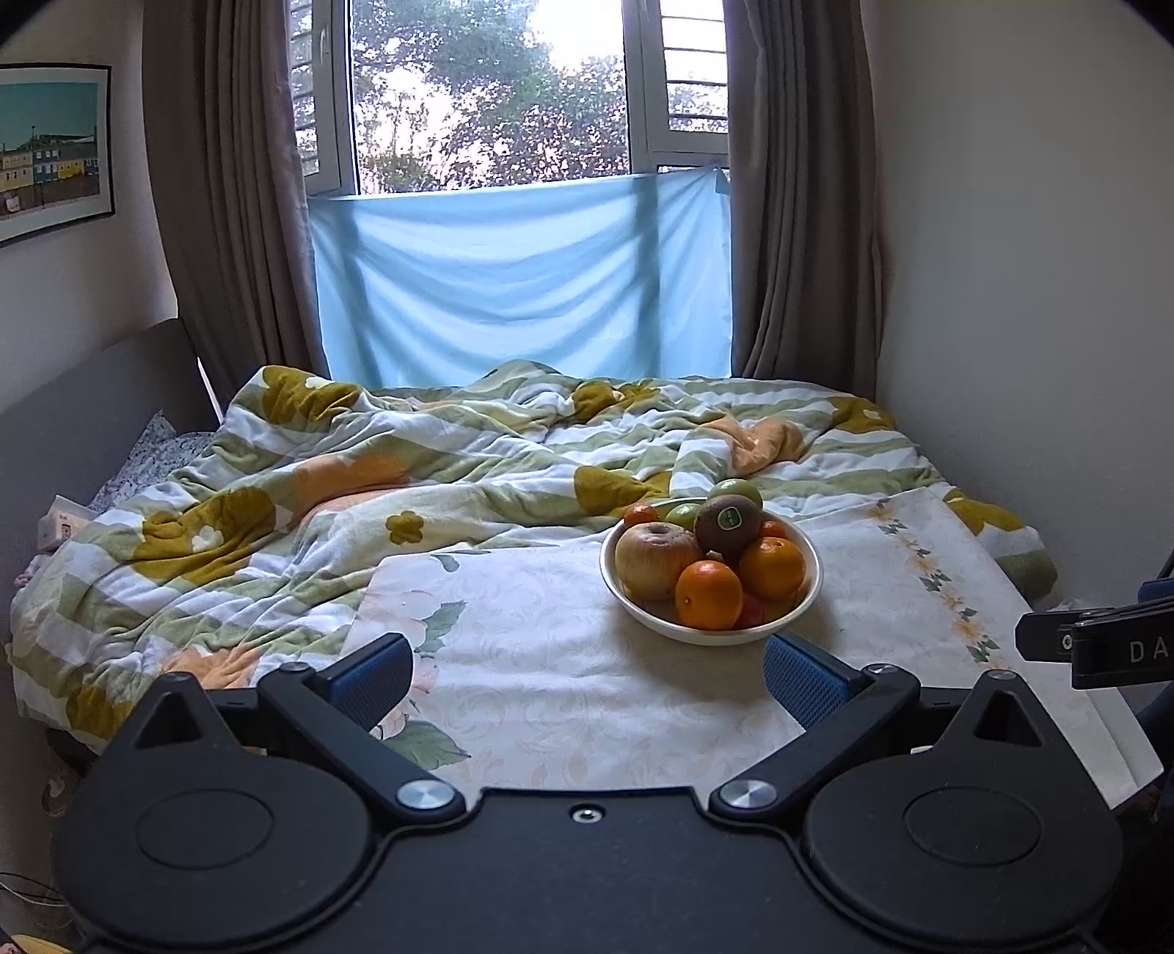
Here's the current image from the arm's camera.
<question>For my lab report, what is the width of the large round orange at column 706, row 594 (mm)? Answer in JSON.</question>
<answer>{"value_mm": 51}</answer>
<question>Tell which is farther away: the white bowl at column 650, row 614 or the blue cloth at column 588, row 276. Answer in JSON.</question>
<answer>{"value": "blue cloth"}</answer>
